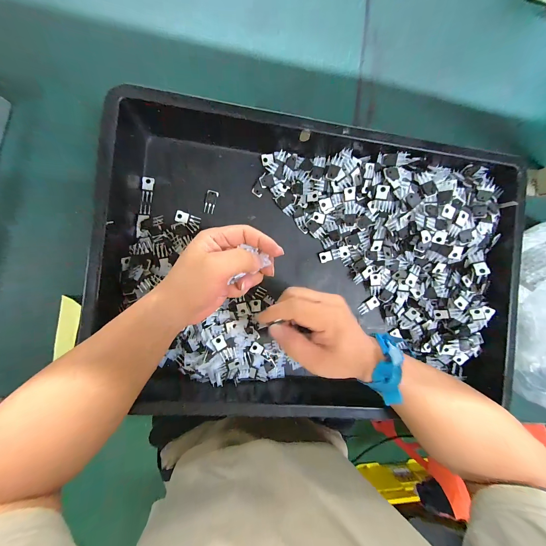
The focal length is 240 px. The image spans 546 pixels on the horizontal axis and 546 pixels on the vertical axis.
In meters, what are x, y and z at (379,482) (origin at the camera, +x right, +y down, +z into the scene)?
(0.476, 0.940, 1.075)

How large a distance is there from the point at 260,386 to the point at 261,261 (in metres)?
0.204

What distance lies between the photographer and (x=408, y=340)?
15.06 inches

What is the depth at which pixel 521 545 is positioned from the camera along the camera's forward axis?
0.202 meters

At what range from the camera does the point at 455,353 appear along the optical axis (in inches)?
14.28

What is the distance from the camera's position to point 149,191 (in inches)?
13.26

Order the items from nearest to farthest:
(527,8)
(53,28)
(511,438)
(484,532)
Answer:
(484,532)
(511,438)
(53,28)
(527,8)

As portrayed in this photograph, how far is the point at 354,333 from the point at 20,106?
525mm

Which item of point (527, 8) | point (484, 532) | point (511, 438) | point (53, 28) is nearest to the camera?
point (484, 532)

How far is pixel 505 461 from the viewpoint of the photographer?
0.834ft

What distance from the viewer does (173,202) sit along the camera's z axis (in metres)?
0.343

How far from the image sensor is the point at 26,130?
13.24 inches

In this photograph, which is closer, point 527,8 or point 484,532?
point 484,532

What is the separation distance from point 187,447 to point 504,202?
64.1 cm

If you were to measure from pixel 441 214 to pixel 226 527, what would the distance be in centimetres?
40.6

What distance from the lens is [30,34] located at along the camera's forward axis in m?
0.329

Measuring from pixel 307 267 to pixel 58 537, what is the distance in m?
0.358

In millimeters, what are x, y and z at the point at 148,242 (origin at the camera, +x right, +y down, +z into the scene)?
(-165, -40, 318)

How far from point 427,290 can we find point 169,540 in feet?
1.376

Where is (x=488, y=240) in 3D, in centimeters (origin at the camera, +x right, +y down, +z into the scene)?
(30.8, -4.7, 34.3)

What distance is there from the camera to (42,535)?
6.84 inches

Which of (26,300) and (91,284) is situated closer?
(91,284)

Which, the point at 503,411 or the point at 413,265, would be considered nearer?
the point at 503,411
